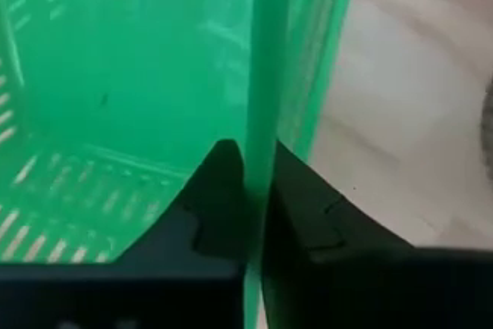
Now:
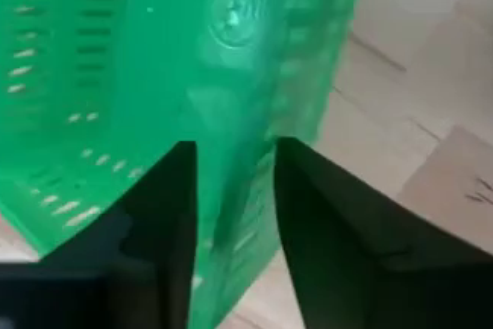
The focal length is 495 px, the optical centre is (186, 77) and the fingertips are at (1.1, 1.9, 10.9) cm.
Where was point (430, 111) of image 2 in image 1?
[427, 204]
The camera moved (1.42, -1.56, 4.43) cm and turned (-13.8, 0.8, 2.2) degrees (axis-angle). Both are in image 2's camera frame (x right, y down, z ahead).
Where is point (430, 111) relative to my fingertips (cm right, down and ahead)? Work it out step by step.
Same point in image 1: (427, 204)
Lens distortion: small
Without the rotation = (427, 204) rotated by (13.8, -0.8, -2.2) degrees = (414, 73)
Shift in y = 73 − 111 = -38 px
Pixels from centre = 73 − 77 = -4 px
Depth = (focal length × move down − pixels from centre × move ahead) / shift = (495 × (-1.56) − (-4) × 4.43) / (-38) = (-772.2 − (-17.72)) / (-38) = -754.48 / (-38) = 19.9 cm
Right of the camera = (x − centre x) × depth / focal length = (430 − 186) × 19.9 / 495 = 9.8 cm
Down from the camera = (y − centre y) × depth / focal length = (111 − 77) × 19.9 / 495 = 1.4 cm
From the fingertips = (right, down, depth) − fingertips = (9.8, 1.4, 19.9) − (1.1, 1.9, 10.9) = (8.7, -0.5, 9.0) cm
Between the fingers? no
